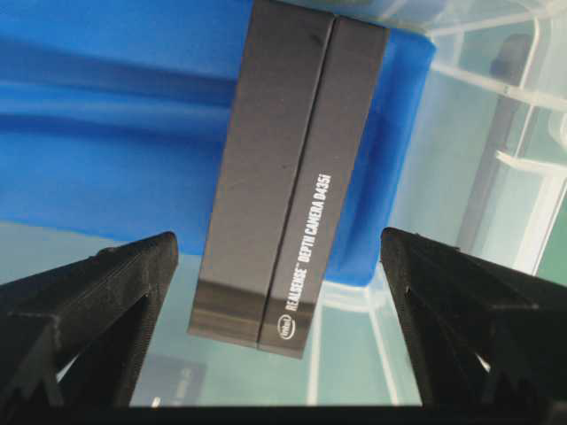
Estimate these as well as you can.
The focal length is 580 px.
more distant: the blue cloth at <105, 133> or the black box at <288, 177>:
the blue cloth
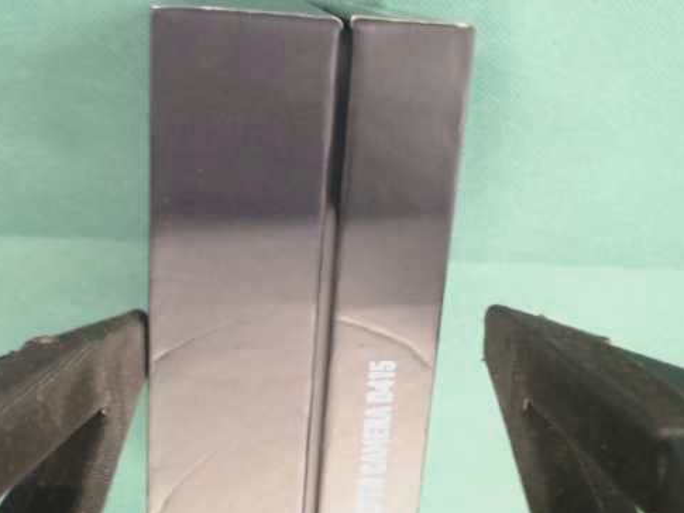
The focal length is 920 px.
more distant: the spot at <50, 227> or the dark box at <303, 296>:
the spot at <50, 227>
